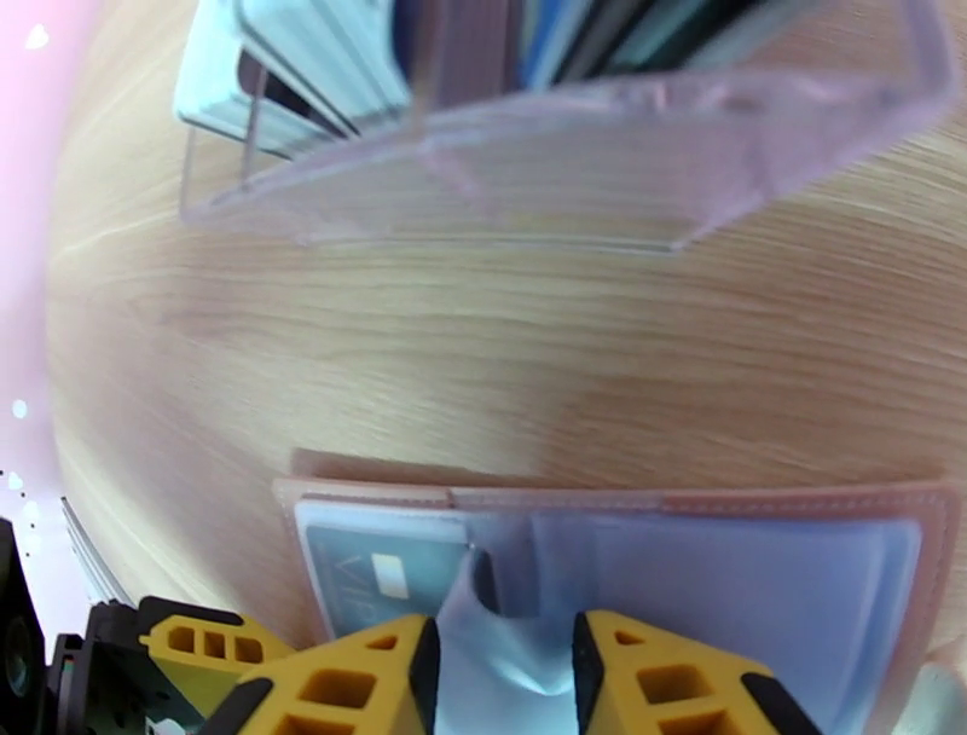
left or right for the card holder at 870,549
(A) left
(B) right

B

